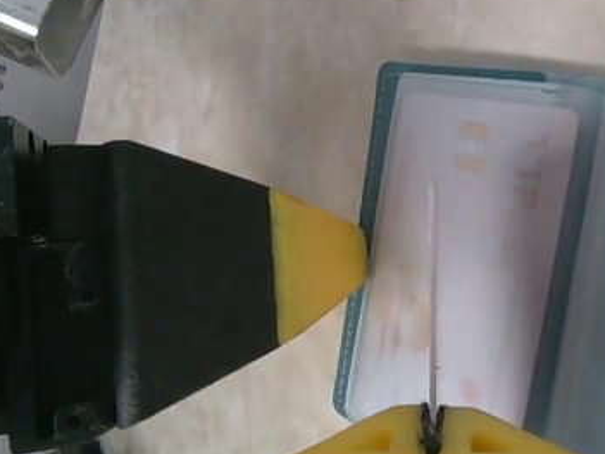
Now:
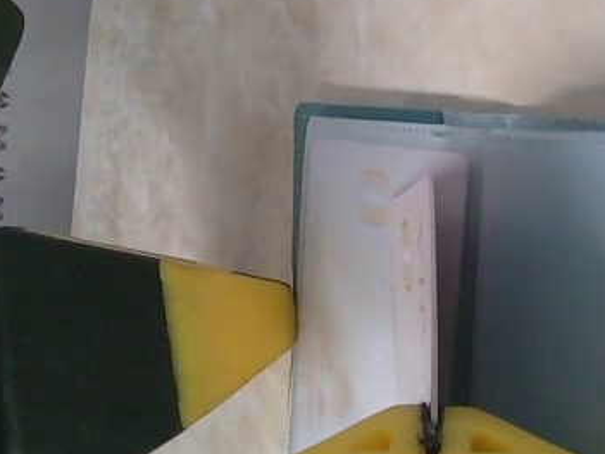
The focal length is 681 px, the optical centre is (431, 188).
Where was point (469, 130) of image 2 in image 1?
[582, 89]
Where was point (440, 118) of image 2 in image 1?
[545, 79]
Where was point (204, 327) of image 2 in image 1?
[310, 252]
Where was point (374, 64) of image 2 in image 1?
[473, 28]
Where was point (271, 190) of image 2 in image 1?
[338, 141]
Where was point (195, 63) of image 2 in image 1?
[251, 16]
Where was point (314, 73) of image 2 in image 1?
[400, 31]
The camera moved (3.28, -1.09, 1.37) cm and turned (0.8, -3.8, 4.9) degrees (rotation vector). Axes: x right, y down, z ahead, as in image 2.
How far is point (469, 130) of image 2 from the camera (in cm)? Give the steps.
In image 1: (582, 89)
Lens distortion: small
Without the rotation = (582, 89) rotated by (-0.8, 3.8, -4.9) degrees = (621, 82)
Disparity in x = 621 - 469 = 152 px
Pixels from centre = 621 - 431 = 190 px
Depth = (focal length × move right - pixels from centre × move ahead) / disparity = (681 × 3.28 - 190 × 1.37) / 152 = (2233.68 - 260.3) / 152 = 1973.38 / 152 = 13.0 cm
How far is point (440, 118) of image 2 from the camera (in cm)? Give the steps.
In image 1: (545, 79)
Lens distortion: small
Without the rotation = (545, 79) rotated by (-0.8, 3.8, -4.9) degrees = (582, 76)
Disparity in x = 582 - 440 = 142 px
Pixels from centre = 582 - 431 = 151 px
Depth = (focal length × move right - pixels from centre × move ahead) / disparity = (681 × 3.28 - 151 × 1.37) / 142 = (2233.68 - 206.87) / 142 = 2026.81 / 142 = 14.3 cm
